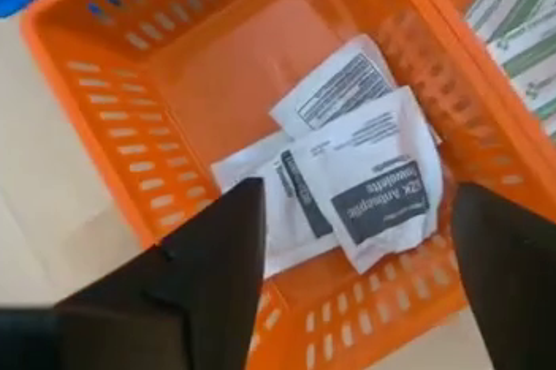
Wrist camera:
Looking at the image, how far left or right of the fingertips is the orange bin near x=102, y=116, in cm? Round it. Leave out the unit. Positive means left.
8
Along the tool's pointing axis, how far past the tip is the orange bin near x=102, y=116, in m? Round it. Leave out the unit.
0.07
